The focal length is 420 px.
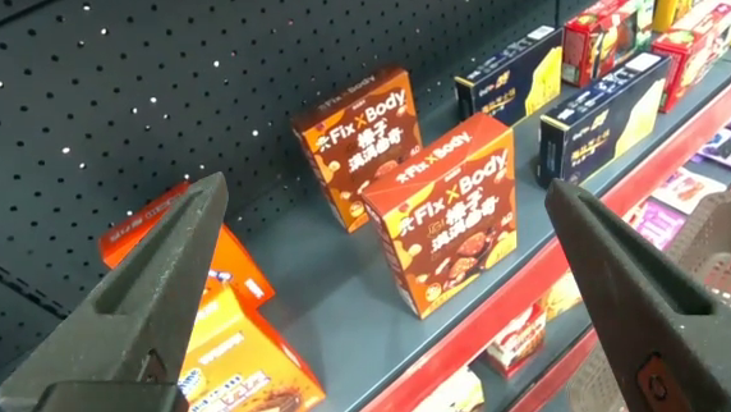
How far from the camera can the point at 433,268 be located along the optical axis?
0.413 metres

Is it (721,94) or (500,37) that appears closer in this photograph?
(721,94)

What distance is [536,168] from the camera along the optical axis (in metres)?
0.560

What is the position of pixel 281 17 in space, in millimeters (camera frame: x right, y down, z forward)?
(-98, -221, 482)

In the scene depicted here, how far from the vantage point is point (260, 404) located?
38.4 cm

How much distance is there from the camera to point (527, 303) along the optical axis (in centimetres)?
50.7

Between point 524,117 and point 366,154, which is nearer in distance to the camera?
point 366,154

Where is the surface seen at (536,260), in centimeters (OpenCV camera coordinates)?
(19.6, 6.3, 48.2)

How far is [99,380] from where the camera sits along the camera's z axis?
6.2 centimetres

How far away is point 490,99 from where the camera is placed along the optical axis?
57.3 centimetres

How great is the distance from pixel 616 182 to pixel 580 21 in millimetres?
253

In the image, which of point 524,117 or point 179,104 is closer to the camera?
point 179,104

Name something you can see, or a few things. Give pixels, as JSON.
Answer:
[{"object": "brown mesh basket", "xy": [720, 248]}]

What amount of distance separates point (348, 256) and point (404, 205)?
0.714ft

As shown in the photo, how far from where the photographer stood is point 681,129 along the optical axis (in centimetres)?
54.2

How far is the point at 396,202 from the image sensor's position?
13.31 inches

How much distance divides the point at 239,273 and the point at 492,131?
320mm

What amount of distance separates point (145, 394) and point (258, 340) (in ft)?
0.958
